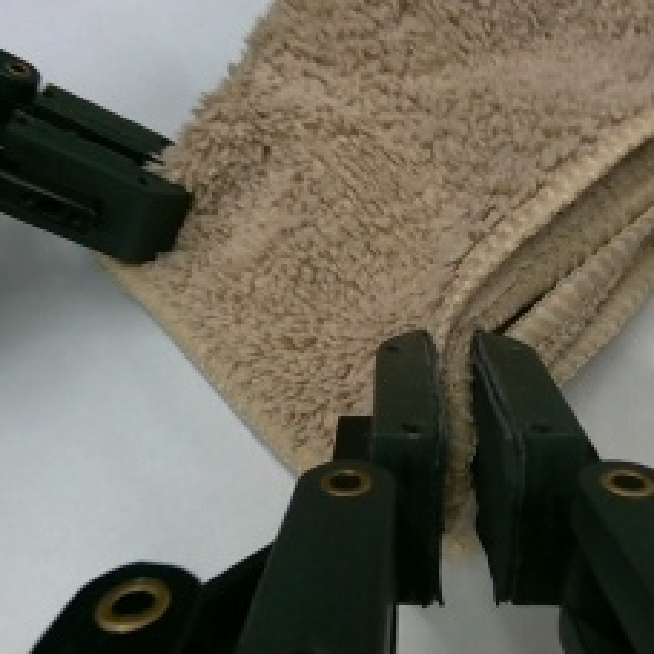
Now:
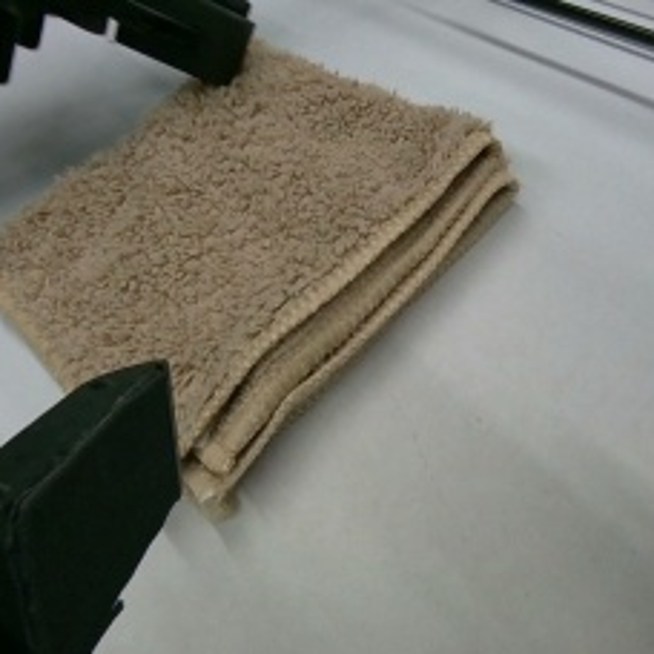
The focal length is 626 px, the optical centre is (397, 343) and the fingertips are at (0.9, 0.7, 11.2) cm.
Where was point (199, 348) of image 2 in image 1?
[389, 333]
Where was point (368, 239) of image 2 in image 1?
[595, 145]
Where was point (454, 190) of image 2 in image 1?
out of view
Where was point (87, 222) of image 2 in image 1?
[232, 193]
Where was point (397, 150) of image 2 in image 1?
[625, 46]
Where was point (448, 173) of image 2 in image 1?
out of view
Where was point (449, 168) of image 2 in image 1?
out of view
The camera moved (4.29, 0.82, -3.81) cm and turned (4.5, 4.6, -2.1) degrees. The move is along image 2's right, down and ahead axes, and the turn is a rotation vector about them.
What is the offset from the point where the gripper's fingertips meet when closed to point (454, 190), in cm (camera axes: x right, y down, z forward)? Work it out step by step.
In image 1: out of view, so can't triangulate
Depth ≈ 17.2 cm
Right of the camera = (x - centre x) * depth / focal length = (454 - 397) * 17.2 / 626 = 1.6 cm
Down from the camera = (y - centre y) * depth / focal length = (190 - 343) * 17.2 / 626 = -4.2 cm
Offset = (right, down, depth) - fingertips = (1.6, -4.2, 17.2) - (0.9, 0.7, 11.2) = (0.7, -4.9, 6.0) cm
Between the fingers? no
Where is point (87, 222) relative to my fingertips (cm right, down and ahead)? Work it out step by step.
In image 1: (232, 193)
Lens distortion: small
Corrected for the turn = (232, 193) rotated by (-4.5, -4.6, 2.1) degrees = (185, 234)
Disparity in x = 185 - 87 = 98 px
Pixels from centre = 185 - 397 = -212 px
Depth = (focal length * move right - pixels from centre * move ahead) / disparity = (626 * 4.29 - (-212) * (-3.81)) / 98 = (2685.54 - 807.72) / 98 = 1877.82 / 98 = 19.2 cm
Right of the camera = (x - centre x) * depth / focal length = (87 - 397) * 19.2 / 626 = -9.5 cm
Down from the camera = (y - centre y) * depth / focal length = (222 - 343) * 19.2 / 626 = -3.7 cm
Offset = (right, down, depth) - fingertips = (-9.5, -3.7, 19.2) - (0.9, 0.7, 11.2) = (-10.4, -4.4, 8.0) cm
Between the fingers? no
